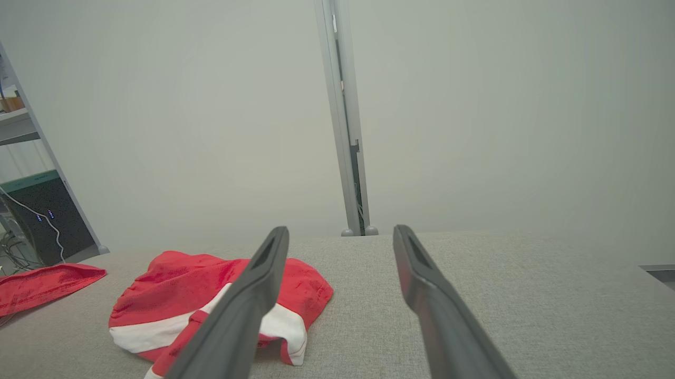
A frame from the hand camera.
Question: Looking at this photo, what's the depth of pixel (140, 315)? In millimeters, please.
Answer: 279 millimeters

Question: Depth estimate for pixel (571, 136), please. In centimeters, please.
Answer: 59.9 centimeters

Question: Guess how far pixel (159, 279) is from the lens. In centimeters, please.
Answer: 30.7 centimeters

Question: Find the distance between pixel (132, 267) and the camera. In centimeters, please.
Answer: 48.2 centimeters

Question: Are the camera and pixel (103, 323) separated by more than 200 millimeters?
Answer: yes

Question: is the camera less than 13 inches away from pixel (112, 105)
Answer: no

